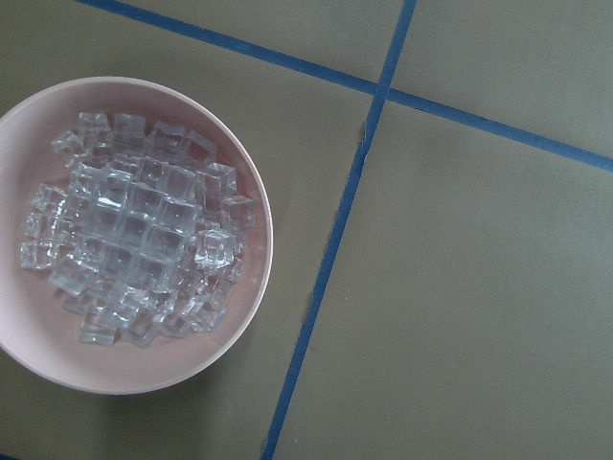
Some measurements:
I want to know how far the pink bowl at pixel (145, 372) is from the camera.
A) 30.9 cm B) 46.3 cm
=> A
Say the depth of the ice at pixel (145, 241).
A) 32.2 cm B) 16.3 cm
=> A
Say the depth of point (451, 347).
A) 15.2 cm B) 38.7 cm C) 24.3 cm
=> B
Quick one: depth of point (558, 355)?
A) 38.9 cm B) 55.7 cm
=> A
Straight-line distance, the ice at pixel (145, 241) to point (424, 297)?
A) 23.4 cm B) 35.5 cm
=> A
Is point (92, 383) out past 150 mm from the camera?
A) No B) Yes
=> B
